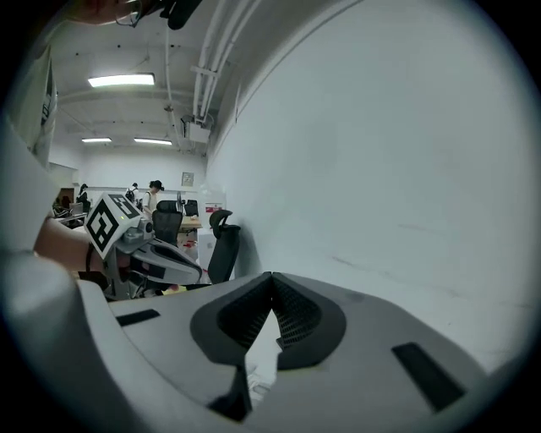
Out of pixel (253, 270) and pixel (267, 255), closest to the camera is pixel (267, 255).
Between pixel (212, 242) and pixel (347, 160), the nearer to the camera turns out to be pixel (347, 160).
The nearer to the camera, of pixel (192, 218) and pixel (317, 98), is pixel (317, 98).
